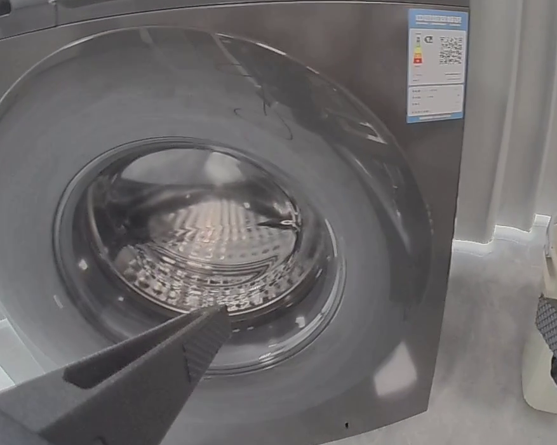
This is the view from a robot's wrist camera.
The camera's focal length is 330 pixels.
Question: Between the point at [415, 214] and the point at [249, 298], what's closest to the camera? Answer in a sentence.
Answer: From the camera's viewpoint, the closer of the point at [415, 214] and the point at [249, 298] is the point at [415, 214].

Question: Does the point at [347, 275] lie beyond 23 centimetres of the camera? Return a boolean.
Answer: true

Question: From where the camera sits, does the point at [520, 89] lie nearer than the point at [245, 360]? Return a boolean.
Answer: false

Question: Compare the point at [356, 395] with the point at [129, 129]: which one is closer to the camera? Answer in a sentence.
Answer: Of the point at [129, 129] and the point at [356, 395], the one nearer the lens is the point at [129, 129].

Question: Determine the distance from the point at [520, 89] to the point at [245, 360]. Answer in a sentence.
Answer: From the point at [520, 89] to the point at [245, 360] it is 98.8 centimetres.

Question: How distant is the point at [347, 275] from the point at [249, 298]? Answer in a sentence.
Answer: The vector from the point at [249, 298] to the point at [347, 275] has a length of 18.7 centimetres.

